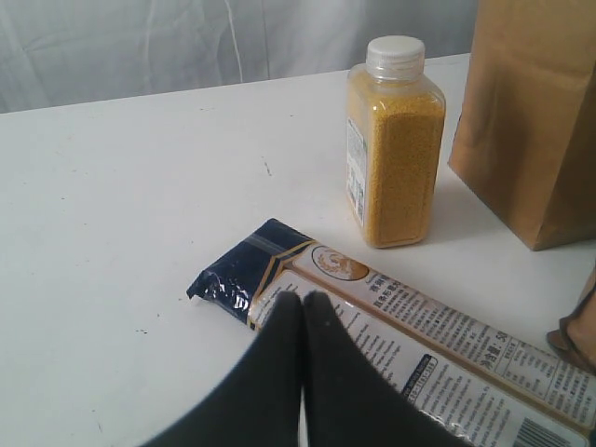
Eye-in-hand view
Between point 20,23 and point 440,226, which is at greater depth? Answer: Point 20,23.
Find out if point 500,52 is farther than 80 cm from the camera Answer: nope
Of point 68,238 and point 385,202, which sits deeper in the scene? Answer: Point 68,238 is the farther one.
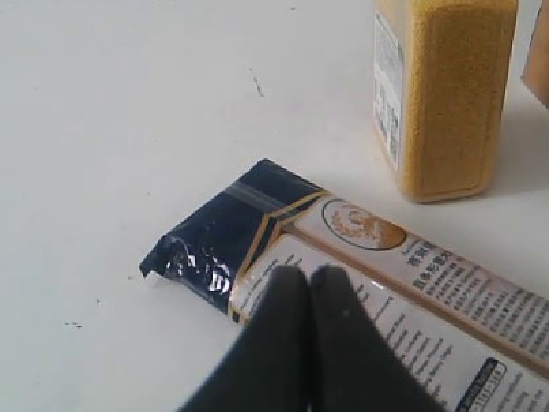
Between point 136,4 and point 70,393, which is at greater depth? Answer: Point 136,4.
Find out if point 244,203 is farther than 20 cm from the camera Answer: yep
Of point 52,172 and point 158,42, which sits deeper in the scene? Answer: Point 158,42 is the farther one.
